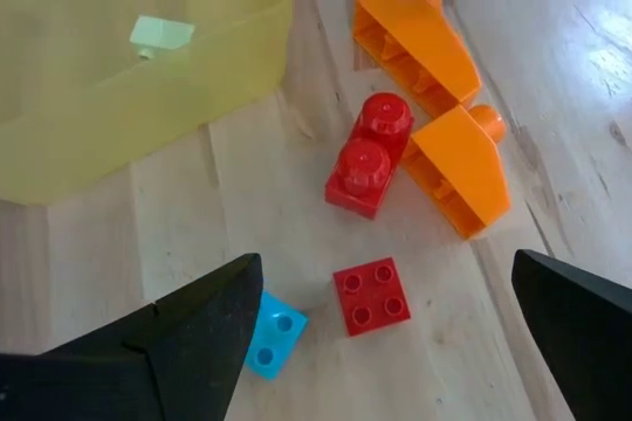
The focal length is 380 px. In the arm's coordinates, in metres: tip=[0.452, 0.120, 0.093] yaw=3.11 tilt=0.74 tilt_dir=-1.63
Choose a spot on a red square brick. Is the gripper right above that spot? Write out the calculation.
Red square brick: pixel (372, 296)
Going straight down, the gripper lands at: (379, 308)
Gap right in the image ≈ -0.002 m
Gap up in the image ≈ 0.006 m
Image right, in the arm's axes = (cos(yaw), sin(yaw)) = (cos(3.11), sin(3.11)) = (-1.000, 0.032)
Image up, in the arm's axes = (-sin(yaw), cos(yaw)) = (-0.032, -1.000)
Move = gap right × image right + gap up × image up = -0.002 × (-1.000, 0.032) + 0.006 × (-0.032, -1.000) = (0.002, -0.006) m
Goal = tip + move = (0.452, 0.120) + (0.002, -0.006) = (0.454, 0.114) m
Length of the move = √(0.002² + (-0.006)²) = 0.006 m
Lined up (within 0.02 m)? 0.006 < 0.02, so yes
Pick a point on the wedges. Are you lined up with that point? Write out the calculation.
Wedges: pixel (444, 129)
Going straight down, the gripper lands at: (379, 308)
Gap right in the image ≈ 0.036 m
Gap up in the image ≈ 0.094 m
Image right, in the arm's axes = (cos(yaw), sin(yaw)) = (cos(3.11), sin(3.11)) = (-1.000, 0.032)
Image up, in the arm's axes = (-sin(yaw), cos(yaw)) = (-0.032, -1.000)
Move = gap right × image right + gap up × image up = 0.036 × (-1.000, 0.032) + 0.094 × (-0.032, -1.000) = (-0.039, -0.093) m
Goal = tip + move = (0.452, 0.120) + (-0.039, -0.093) = (0.413, 0.027) m
Length of the move = √((-0.039)² + (-0.093)²) = 0.101 m
Lined up (within 0.02 m)? 0.101 ≥ 0.02, so no
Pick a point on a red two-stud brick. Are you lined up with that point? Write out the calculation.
Red two-stud brick: pixel (368, 158)
Going straight down, the gripper lands at: (379, 308)
Gap right in the image ≈ -0.005 m
Gap up in the image ≈ 0.071 m
Image right, in the arm's axes = (cos(yaw), sin(yaw)) = (cos(3.11), sin(3.11)) = (-1.000, 0.032)
Image up, in the arm's axes = (-sin(yaw), cos(yaw)) = (-0.032, -1.000)
Move = gap right × image right + gap up × image up = -0.005 × (-1.000, 0.032) + 0.071 × (-0.032, -1.000) = (0.003, -0.071) m
Goal = tip + move = (0.452, 0.120) + (0.003, -0.071) = (0.455, 0.049) m
Length of the move = √(0.003² + (-0.071)²) = 0.071 m
Lined up (within 0.02 m)? 0.071 ≥ 0.02, so no
